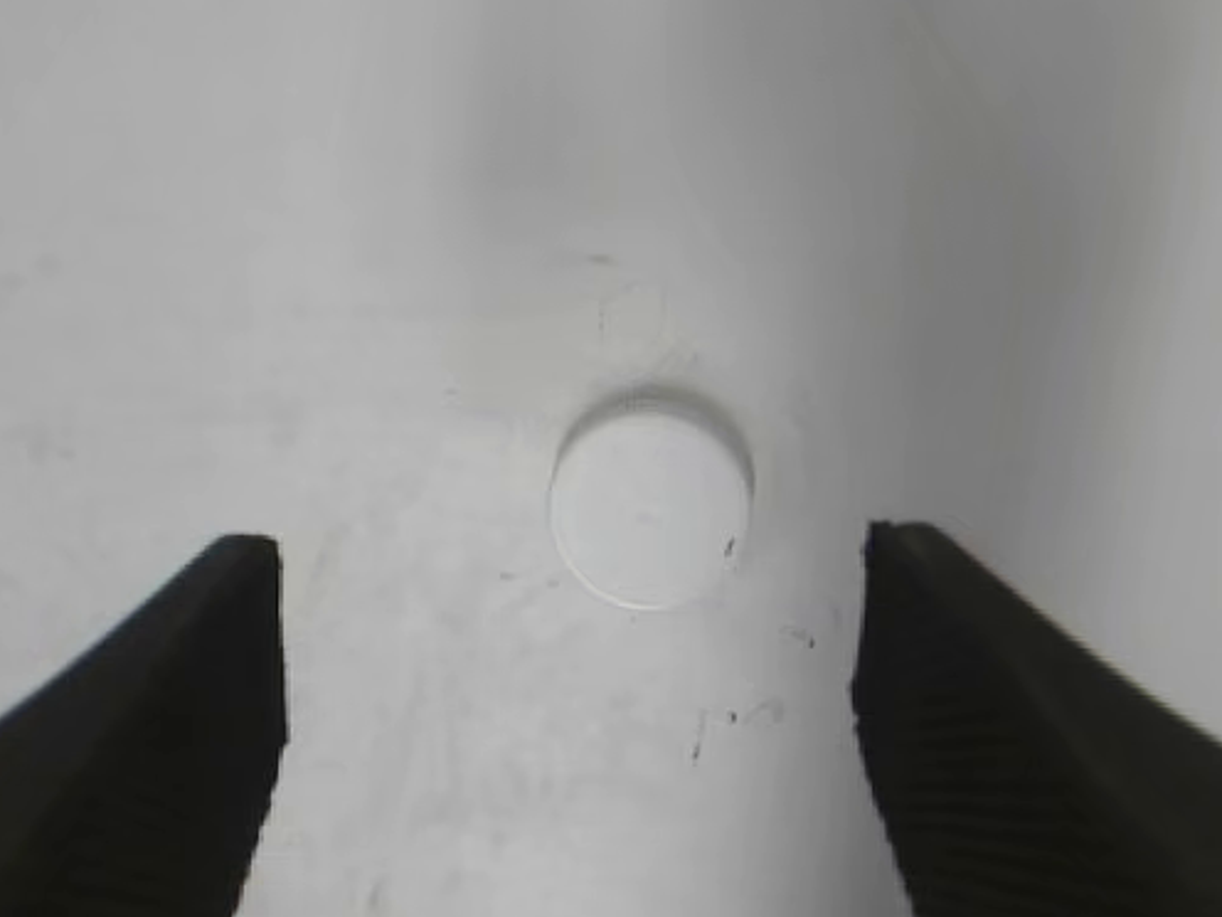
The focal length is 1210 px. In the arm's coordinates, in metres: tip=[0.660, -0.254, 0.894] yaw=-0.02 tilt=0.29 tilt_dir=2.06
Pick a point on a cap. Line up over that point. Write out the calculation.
Cap: pixel (651, 504)
Spot straight below the gripper: (642, 412)
Offset right in the picture ≈ 0.002 m
Offset up in the picture ≈ -0.017 m
Picture right, in the arm's axes = (cos(yaw), sin(yaw)) = (cos(-0.02), sin(-0.02)) = (1.000, -0.020)
Picture up, in the arm's axes = (-sin(yaw), cos(yaw)) = (0.020, 1.000)
Move = offset right * picture right + offset up * picture up = 0.002 * (1.000, -0.020) + (-0.017) * (0.020, 1.000) = (0.002, -0.017) m
Goal = tip + move = (0.660, -0.254) + (0.002, -0.017) = (0.662, -0.271) m
Length of the move = sqrt(0.002^2 + (-0.017)^2) = 0.017 m
Lined up to begin with (within 0.02 m)? 0.017 < 0.02, so yes
